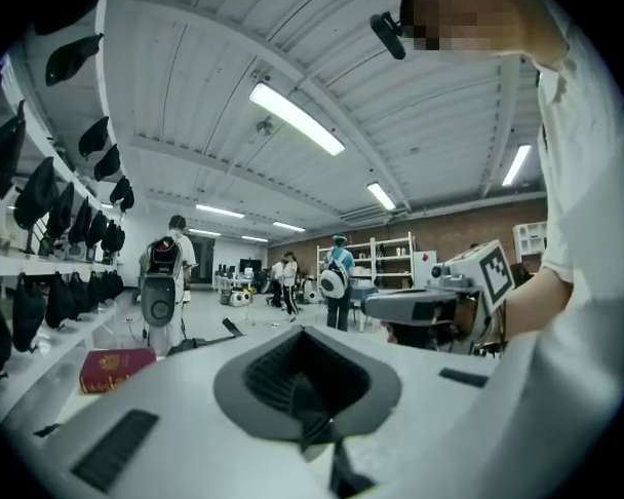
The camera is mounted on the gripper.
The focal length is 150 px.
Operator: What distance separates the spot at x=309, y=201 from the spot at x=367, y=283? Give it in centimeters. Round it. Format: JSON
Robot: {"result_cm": 249}
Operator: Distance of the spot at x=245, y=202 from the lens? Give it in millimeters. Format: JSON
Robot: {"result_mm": 3869}
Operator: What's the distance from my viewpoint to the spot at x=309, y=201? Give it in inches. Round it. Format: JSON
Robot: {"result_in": 147}
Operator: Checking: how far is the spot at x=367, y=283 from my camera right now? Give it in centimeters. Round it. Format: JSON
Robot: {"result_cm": 365}
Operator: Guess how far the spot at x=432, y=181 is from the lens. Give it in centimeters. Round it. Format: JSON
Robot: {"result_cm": 267}
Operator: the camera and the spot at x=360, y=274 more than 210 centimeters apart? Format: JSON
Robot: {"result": true}
